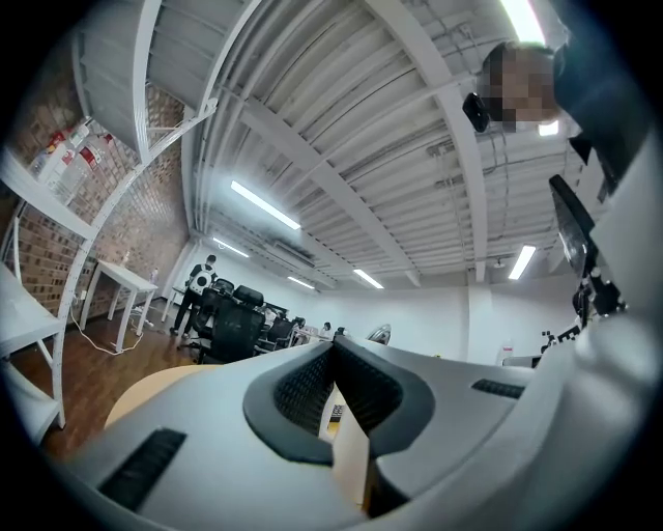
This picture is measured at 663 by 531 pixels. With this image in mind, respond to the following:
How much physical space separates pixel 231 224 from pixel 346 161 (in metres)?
3.432

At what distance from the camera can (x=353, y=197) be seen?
214.2 cm

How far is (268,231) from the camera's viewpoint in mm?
3793

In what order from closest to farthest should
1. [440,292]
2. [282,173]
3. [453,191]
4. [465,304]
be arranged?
[453,191], [282,173], [465,304], [440,292]

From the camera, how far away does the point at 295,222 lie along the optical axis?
2.218m

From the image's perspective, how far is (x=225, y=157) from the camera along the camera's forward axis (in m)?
1.924

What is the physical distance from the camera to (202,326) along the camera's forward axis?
170.4 centimetres

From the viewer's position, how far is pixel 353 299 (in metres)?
5.208

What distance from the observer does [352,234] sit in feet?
10.339

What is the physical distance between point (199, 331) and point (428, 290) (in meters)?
4.823

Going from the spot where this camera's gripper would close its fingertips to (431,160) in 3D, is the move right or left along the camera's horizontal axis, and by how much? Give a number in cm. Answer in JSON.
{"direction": "right", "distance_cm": 112.2}

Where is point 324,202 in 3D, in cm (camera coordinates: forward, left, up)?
(254.0, 15.3, 104.5)

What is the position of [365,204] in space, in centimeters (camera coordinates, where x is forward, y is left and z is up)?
(231.1, -48.6, 92.5)

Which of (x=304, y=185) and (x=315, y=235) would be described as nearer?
(x=304, y=185)

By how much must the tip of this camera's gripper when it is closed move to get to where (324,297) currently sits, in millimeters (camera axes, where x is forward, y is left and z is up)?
(5661, 346, -1172)

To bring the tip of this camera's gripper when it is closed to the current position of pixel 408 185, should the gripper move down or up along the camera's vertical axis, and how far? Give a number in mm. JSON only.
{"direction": "up", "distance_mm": 1110}

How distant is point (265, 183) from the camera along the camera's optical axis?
235.3 cm

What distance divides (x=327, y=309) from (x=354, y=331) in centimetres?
126.6

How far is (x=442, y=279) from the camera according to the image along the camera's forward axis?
11.769ft

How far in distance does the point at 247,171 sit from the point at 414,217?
9.342 ft

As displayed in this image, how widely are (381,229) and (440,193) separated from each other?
110.8cm

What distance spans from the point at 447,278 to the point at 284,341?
160.12 inches

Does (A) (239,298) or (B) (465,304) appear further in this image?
(B) (465,304)

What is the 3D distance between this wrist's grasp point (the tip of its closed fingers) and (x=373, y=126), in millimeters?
1980

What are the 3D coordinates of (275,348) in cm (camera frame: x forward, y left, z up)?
(240.2, 100.7, -145.1)

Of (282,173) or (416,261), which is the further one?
(416,261)

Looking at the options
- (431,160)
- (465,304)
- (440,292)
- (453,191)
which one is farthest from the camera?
(440,292)
